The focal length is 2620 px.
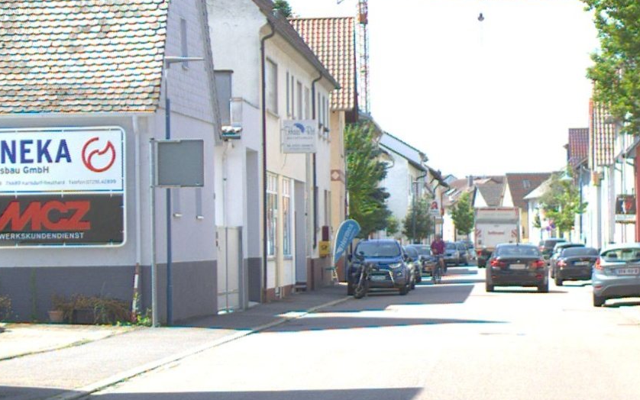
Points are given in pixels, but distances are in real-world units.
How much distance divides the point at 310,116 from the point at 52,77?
23.6 m

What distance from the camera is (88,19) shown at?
160 ft

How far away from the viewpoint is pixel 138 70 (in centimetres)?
4774

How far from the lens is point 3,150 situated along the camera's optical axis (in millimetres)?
47342

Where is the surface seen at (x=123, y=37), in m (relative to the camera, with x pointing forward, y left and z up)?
(48.44, 3.64, 2.99)

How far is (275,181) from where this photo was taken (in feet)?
211

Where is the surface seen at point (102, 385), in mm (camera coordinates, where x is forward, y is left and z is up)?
(28346, 2361, -1994)

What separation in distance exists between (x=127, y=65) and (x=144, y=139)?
1.70 metres

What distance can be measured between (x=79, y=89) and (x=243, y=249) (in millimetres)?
9750

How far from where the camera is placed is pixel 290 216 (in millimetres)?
68153

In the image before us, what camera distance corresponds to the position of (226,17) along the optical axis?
2117 inches

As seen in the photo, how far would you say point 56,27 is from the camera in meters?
48.7

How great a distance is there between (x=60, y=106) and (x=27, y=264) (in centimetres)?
291

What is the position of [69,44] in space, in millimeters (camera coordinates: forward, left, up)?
(48403, 4631, 2854)

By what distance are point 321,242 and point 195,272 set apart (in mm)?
32426

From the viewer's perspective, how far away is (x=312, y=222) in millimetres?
74782

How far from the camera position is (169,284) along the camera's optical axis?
47.1 m
